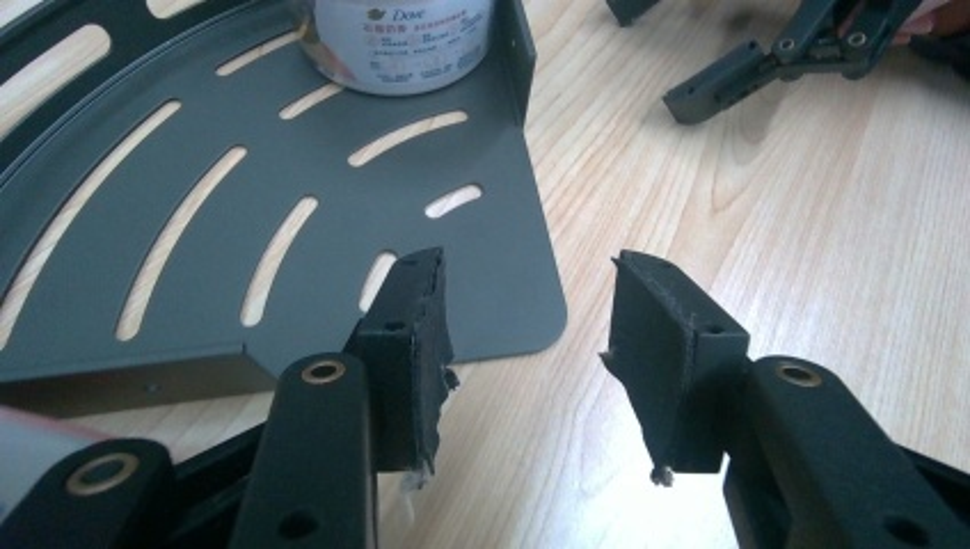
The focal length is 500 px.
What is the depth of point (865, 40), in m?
0.178
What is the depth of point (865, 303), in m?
0.193
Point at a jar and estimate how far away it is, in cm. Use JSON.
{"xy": [401, 44], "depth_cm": 19.5}
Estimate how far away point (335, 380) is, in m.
0.069
